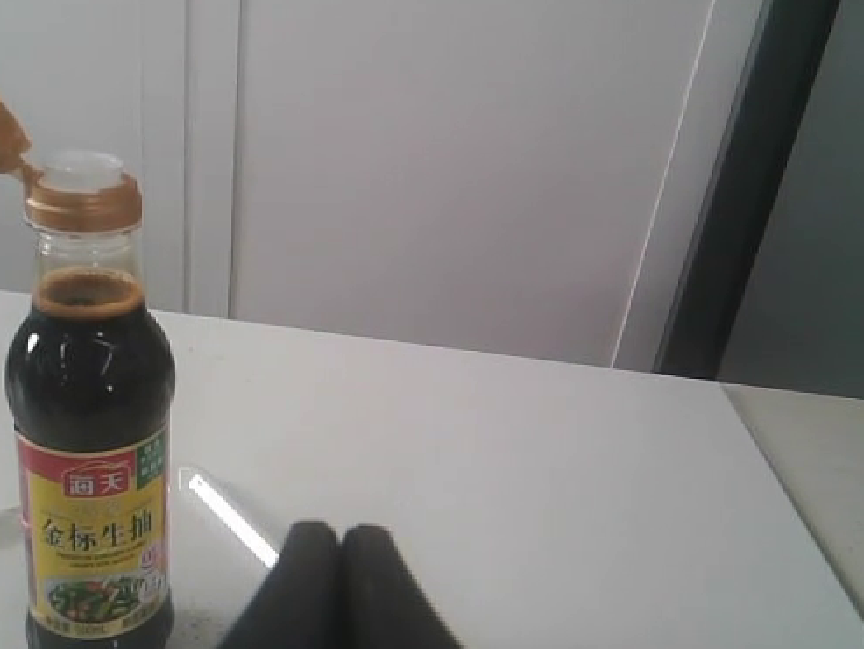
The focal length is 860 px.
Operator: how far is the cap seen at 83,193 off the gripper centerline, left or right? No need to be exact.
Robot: 88 mm left
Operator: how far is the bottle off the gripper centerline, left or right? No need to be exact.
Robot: 91 mm left
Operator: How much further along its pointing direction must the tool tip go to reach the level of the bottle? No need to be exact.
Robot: 205 mm
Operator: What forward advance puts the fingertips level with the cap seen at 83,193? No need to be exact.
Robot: 207 mm
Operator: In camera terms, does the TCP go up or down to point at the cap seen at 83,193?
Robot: Up
